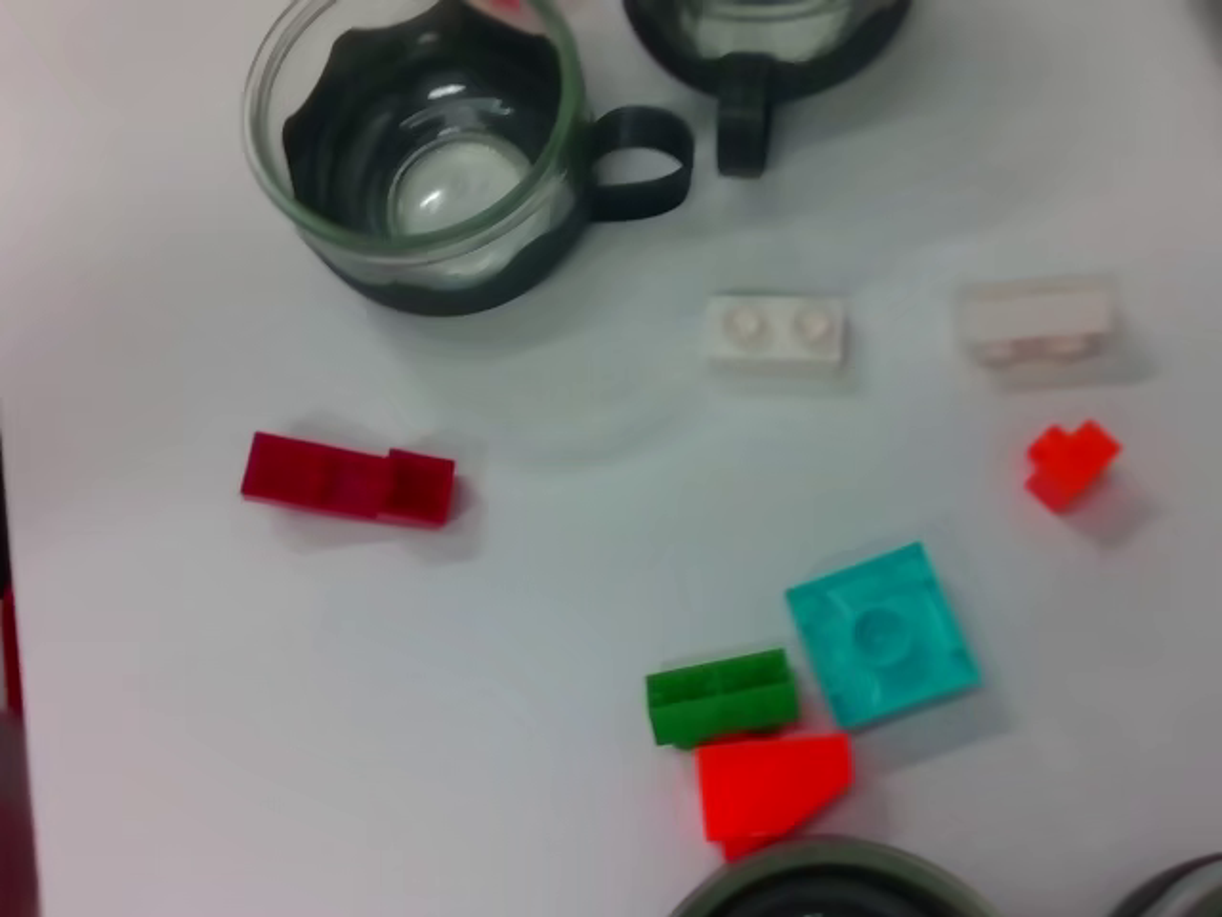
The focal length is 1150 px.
With the wrist camera held in place, toward which side should the blue block @ (888, 650) be moved to centre it horizontally in the image?
(1) left
(2) right
Answer: (1)
The blue block @ (888, 650) wider than 50 millimetres?
(1) Yes
(2) No
Answer: (2)
Can you confirm whether the red block @ (760, 784) is wider than 30 millimetres?
(1) Yes
(2) No
Answer: (2)
The blue block @ (888, 650) needs to end up where the red block @ (760, 784) is; how far left/right, up/down and forward/back should it go by the camera's axes?
(1) right: 30 millimetres / up: 27 millimetres / back: 12 millimetres
(2) right: 30 millimetres / down: 27 millimetres / back: 12 millimetres
(3) left: 30 millimetres / up: 27 millimetres / back: 12 millimetres
(4) left: 30 millimetres / down: 27 millimetres / back: 12 millimetres
Answer: (4)
